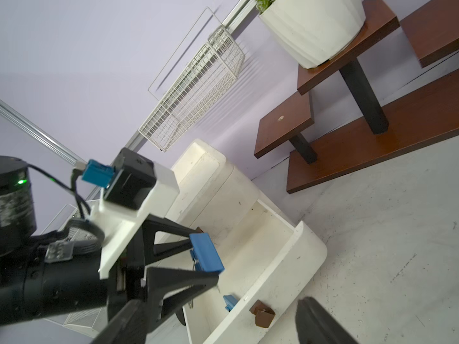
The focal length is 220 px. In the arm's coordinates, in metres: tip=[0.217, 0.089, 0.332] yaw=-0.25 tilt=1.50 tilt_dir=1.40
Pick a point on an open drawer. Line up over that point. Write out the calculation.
Open drawer: pixel (287, 265)
Going straight down, the gripper lands: below the image
Gap right in the image ≈ -0.048 m
Gap up in the image ≈ 0.158 m
Image right, in the arm's axes = (cos(yaw), sin(yaw)) = (cos(-0.25), sin(-0.25)) = (0.969, -0.247)
Image up, in the arm's axes = (-sin(yaw), cos(yaw)) = (0.247, 0.969)
Move = gap right × image right + gap up × image up = -0.048 × (0.969, -0.247) + 0.158 × (0.247, 0.969) = (-0.007, 0.165) m
New position = tip + move = (0.217, 0.089) + (-0.007, 0.165) = (0.210, 0.254) m
Length of the move = √((-0.007)² + 0.165²) = 0.165 m
Already lined up (within 0.02 m)? 0.165 ≥ 0.02, so no
